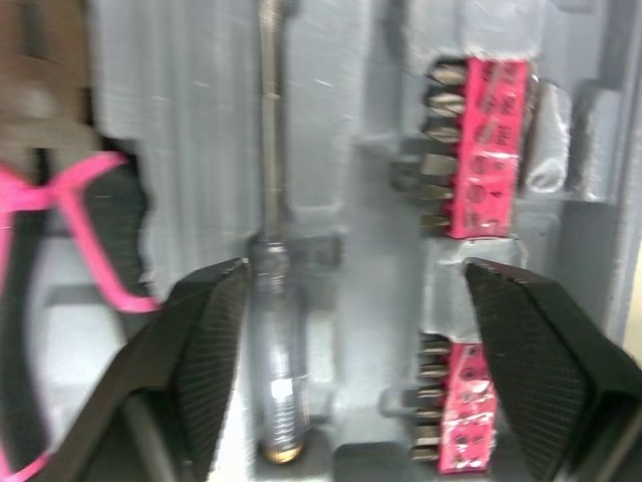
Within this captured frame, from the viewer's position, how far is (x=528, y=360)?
7.4 cm

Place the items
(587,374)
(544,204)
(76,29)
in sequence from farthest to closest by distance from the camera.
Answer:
(544,204)
(76,29)
(587,374)

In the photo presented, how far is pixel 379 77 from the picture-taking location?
105mm

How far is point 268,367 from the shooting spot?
0.121 m

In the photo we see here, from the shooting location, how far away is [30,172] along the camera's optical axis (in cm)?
10.0

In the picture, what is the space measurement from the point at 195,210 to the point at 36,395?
3.09 inches

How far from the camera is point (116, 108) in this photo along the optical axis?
3.94 inches

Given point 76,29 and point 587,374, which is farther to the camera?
point 76,29

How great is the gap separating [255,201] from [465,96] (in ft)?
0.204

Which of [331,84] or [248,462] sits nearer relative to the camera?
[331,84]

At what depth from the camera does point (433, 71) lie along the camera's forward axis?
0.340 feet

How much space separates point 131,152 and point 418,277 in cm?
8.6

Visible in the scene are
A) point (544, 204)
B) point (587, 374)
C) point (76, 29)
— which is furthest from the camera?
point (544, 204)

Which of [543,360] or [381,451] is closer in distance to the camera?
[543,360]

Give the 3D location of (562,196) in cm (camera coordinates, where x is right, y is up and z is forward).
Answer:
(7.0, 1.2, 11.6)

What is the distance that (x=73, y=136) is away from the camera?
0.099 meters

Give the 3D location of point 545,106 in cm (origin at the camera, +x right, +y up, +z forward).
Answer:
(6.1, 3.5, 10.8)

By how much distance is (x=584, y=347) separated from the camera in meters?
0.064

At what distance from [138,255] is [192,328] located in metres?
0.049

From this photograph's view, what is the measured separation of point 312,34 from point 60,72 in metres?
0.063

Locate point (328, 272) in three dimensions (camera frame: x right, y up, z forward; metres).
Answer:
(0.001, -0.010, 0.117)

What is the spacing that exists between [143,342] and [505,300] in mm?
73

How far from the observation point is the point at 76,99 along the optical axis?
9.8 centimetres
